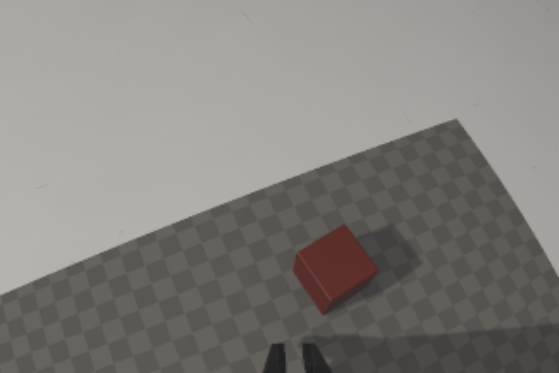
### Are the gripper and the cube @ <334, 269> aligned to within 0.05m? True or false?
true

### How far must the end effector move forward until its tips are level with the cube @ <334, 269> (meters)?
0.005m

